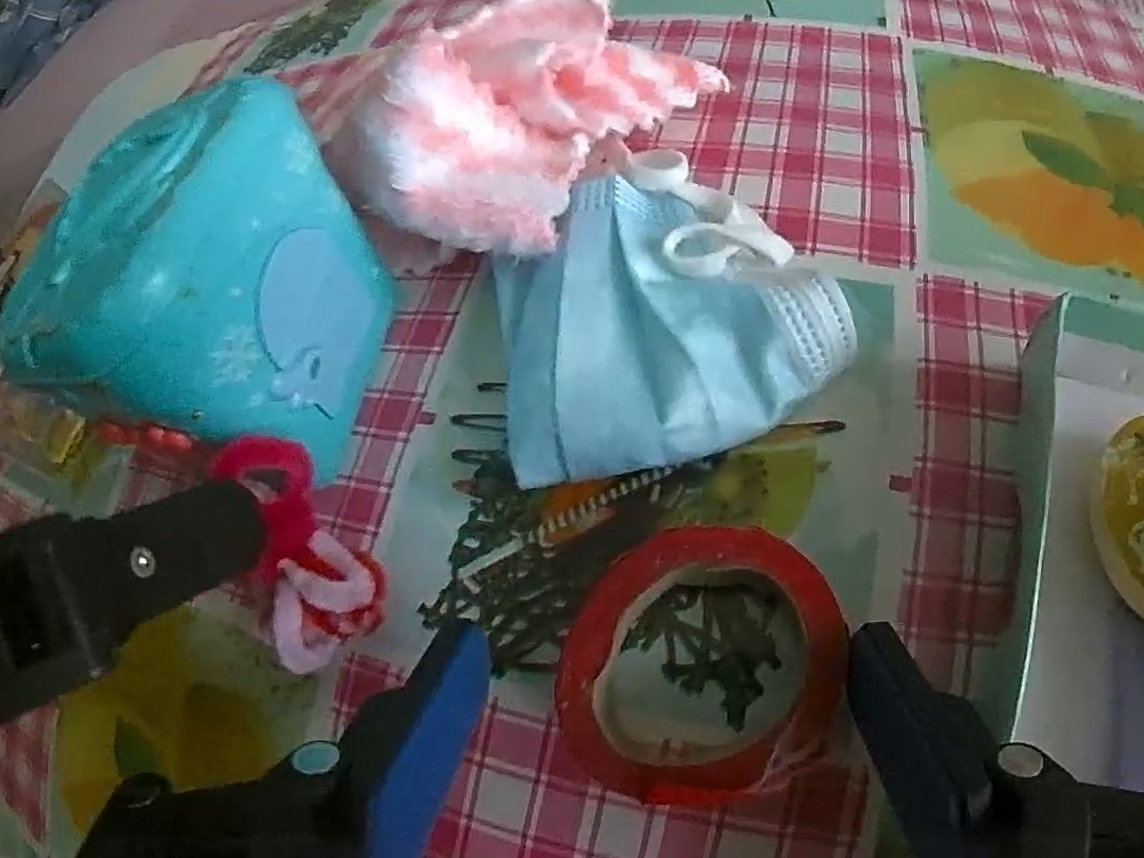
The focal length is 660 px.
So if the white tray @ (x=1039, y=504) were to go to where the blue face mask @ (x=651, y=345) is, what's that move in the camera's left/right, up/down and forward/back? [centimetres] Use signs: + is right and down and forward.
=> -7.1, -3.2, +3.2
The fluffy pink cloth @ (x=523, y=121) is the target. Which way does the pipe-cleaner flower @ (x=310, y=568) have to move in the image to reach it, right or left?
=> right
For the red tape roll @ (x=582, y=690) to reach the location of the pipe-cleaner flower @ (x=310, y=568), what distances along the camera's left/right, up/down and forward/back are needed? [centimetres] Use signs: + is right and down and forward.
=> -6.2, -2.0, +0.9
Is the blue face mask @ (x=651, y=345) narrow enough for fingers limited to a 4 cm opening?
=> no
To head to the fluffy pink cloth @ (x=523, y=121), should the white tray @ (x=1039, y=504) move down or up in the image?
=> up
